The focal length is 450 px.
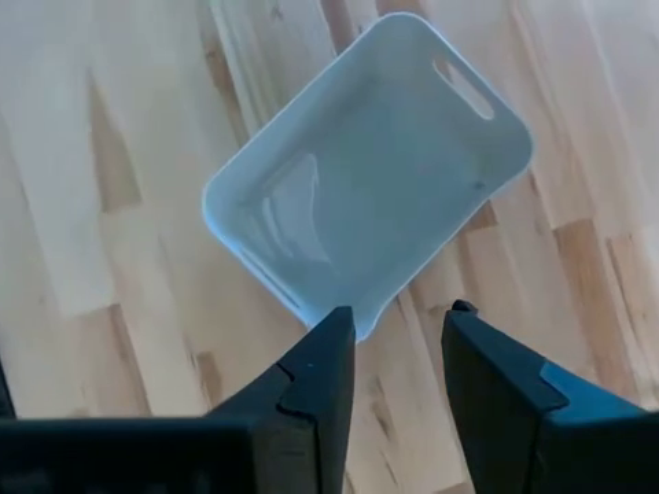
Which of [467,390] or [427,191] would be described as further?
[427,191]

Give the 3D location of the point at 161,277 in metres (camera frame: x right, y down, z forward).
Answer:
(-0.130, 0.024, 0.357)

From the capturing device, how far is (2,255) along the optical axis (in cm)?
35.4

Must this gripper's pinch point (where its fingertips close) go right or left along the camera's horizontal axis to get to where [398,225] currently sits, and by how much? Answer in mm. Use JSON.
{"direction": "right", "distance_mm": 39}

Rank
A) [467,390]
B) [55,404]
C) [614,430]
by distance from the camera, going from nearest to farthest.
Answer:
[614,430] → [467,390] → [55,404]

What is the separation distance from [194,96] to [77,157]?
10.2 cm

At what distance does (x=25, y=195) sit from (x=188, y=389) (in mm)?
195

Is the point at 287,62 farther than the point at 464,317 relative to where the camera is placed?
Yes

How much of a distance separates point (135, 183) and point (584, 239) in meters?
0.372

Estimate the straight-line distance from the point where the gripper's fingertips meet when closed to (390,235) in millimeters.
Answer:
256

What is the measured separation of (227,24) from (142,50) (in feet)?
0.232

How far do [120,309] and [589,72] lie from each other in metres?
0.437

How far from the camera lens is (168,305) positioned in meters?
0.356

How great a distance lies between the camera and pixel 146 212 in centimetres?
35.9

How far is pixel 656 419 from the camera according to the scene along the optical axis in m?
0.040

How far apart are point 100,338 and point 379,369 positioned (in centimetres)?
21.7

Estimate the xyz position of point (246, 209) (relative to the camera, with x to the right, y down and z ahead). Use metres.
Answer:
(-0.065, -0.030, 0.359)

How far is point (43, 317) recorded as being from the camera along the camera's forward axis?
0.352 m

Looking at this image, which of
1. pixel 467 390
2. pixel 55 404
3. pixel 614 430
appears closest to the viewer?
pixel 614 430

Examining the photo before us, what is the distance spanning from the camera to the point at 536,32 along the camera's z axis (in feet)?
1.226

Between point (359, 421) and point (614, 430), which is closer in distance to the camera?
point (614, 430)

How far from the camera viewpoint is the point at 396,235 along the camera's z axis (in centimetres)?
36.0

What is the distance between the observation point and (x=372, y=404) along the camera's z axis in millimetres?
356

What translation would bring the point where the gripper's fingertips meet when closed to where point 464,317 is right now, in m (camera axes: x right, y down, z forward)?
(0.012, -0.003, -0.011)

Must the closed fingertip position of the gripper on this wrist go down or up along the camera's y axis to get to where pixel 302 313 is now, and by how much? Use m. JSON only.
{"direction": "down", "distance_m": 0.033}

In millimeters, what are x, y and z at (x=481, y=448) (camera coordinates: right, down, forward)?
(28, 37, 80)

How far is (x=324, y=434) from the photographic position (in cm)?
6.2
